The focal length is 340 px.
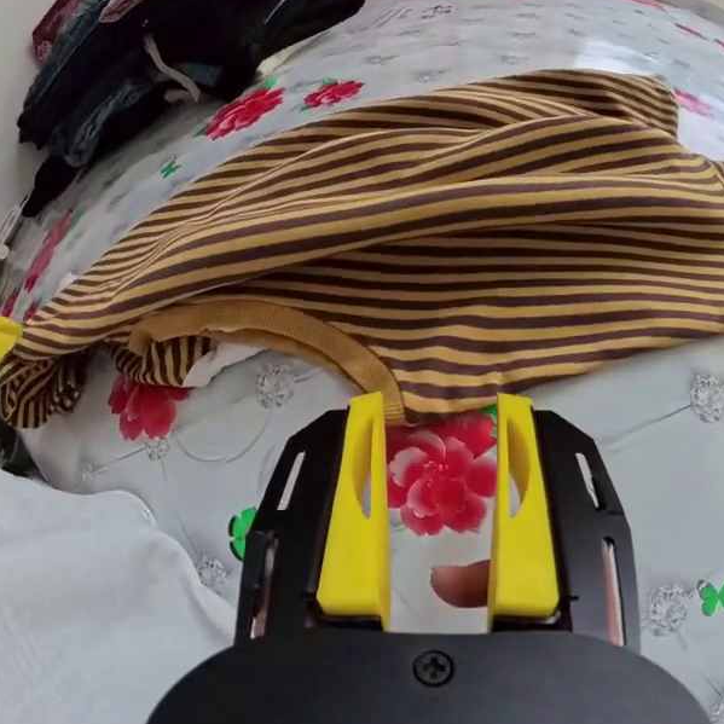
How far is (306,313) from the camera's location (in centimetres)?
26.8

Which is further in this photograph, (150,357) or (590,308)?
(150,357)

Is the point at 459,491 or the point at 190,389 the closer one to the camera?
the point at 459,491

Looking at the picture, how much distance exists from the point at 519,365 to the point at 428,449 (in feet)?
0.278

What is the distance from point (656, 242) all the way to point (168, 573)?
49.3 centimetres

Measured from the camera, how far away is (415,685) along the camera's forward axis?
3.5cm

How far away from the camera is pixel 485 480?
0.203 metres

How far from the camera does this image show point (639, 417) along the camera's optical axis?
183 mm

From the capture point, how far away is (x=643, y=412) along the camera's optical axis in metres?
0.183

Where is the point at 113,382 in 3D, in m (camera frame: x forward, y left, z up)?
(0.348, 0.297, -0.015)

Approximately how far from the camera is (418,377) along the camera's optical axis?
229 millimetres

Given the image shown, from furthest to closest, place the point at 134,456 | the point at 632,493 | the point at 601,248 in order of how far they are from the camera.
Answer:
the point at 134,456 → the point at 601,248 → the point at 632,493

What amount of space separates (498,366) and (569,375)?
0.052 meters

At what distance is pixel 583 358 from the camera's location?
0.663ft

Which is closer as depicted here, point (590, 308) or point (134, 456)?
point (590, 308)

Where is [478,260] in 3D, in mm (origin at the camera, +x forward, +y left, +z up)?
(245, -87, 80)

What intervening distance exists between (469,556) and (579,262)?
9.10 inches

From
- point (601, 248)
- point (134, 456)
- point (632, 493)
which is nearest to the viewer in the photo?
point (632, 493)

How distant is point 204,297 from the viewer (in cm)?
27.9

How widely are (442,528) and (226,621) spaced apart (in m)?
0.183

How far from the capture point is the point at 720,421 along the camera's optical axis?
15.9cm

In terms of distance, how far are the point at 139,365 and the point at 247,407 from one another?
0.150 m

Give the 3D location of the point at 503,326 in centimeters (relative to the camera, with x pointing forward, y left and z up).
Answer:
(22.4, -9.8, 2.6)
